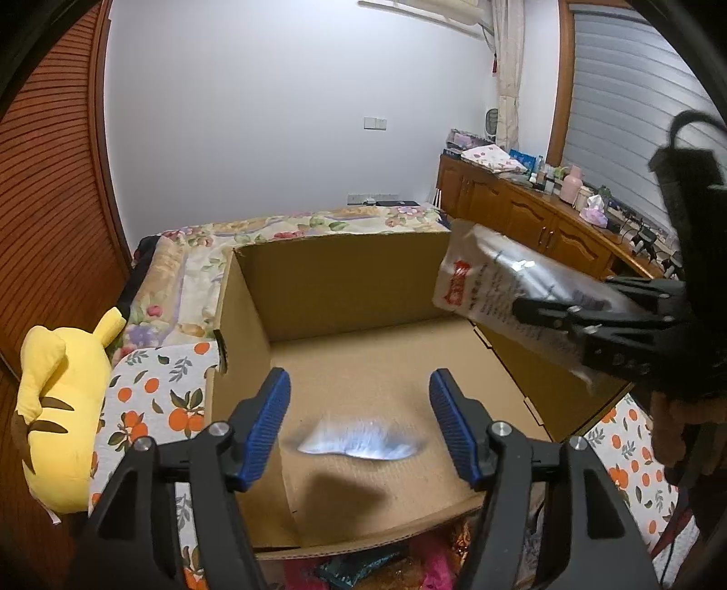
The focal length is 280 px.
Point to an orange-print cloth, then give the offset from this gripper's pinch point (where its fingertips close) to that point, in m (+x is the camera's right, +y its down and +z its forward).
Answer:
(155, 400), offset (-0.223, 0.072, 0.097)

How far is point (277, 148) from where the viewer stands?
1630 mm

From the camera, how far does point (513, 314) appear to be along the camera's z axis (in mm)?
173

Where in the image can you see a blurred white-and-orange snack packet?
[359,443]

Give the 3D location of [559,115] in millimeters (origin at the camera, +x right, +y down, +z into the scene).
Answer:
(1315, -1243, 1190)

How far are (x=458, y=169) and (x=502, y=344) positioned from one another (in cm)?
193.1

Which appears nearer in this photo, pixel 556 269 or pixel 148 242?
pixel 556 269

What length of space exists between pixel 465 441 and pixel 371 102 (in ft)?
6.870

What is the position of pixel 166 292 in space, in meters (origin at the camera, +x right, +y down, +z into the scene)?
(-0.571, -0.027, 0.671)

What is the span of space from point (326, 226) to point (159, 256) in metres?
0.716

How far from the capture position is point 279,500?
0.155m

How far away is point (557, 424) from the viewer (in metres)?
0.220

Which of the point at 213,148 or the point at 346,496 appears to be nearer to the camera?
the point at 346,496

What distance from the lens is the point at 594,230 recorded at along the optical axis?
3.174ft

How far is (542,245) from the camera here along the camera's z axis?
127.9 centimetres

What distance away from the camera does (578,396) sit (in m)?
0.202

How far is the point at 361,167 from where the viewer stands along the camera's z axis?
1911mm

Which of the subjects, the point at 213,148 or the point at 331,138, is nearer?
the point at 213,148

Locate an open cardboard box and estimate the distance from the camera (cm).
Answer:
[346,282], 29.0 cm
